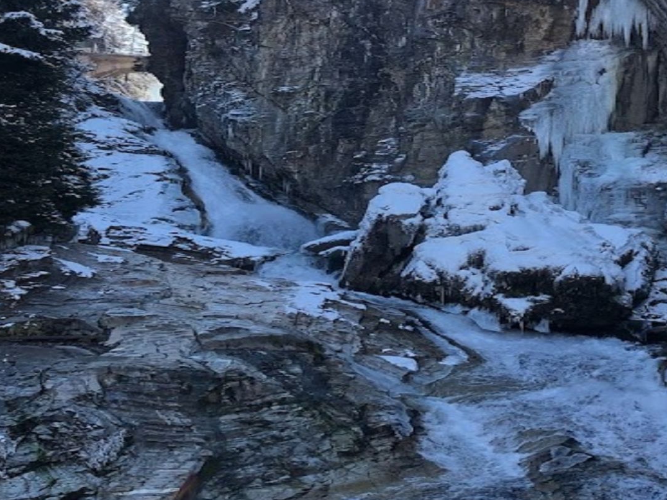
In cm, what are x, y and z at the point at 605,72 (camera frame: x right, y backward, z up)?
(881, -2474, 572)

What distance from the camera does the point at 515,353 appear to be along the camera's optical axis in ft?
48.1

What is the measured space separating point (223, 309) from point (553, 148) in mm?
14151

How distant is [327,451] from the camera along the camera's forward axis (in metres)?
9.79

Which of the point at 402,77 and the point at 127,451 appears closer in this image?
the point at 127,451

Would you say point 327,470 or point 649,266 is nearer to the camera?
point 327,470

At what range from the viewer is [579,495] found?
8.66 m

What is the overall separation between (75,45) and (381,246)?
27.3ft

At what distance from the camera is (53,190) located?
15.7m

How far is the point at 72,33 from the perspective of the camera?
15.7m

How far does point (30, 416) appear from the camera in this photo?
9.23 meters

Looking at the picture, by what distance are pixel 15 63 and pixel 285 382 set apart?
26.8 feet

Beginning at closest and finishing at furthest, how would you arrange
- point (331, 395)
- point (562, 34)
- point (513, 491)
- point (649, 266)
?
point (513, 491)
point (331, 395)
point (649, 266)
point (562, 34)

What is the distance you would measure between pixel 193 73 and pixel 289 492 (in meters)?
24.2

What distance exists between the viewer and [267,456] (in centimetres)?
957

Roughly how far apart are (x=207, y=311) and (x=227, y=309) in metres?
0.48

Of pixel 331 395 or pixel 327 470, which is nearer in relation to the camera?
pixel 327 470

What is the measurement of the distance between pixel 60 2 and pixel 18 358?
7.65m

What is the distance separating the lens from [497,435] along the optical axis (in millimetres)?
10790

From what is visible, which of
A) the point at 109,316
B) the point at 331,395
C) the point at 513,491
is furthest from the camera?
the point at 109,316

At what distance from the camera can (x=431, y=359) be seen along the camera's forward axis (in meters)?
14.0

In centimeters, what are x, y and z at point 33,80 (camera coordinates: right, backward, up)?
(-549, -1521, 316)

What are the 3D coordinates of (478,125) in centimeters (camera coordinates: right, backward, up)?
(483, -2597, 413)
